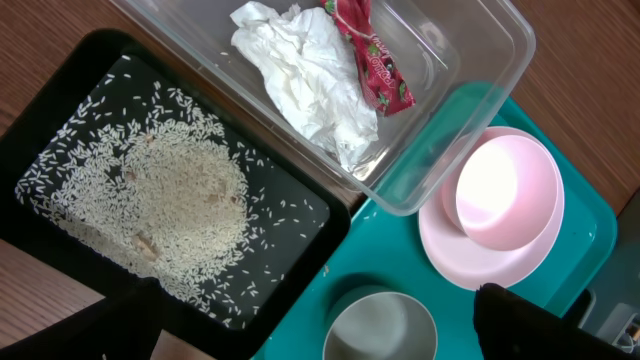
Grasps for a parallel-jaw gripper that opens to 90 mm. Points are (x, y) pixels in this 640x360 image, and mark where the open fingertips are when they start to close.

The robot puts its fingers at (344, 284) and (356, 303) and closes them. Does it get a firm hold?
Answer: Yes

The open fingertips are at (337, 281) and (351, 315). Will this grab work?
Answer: Yes

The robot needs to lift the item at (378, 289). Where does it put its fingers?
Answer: [[317, 322], [383, 269]]

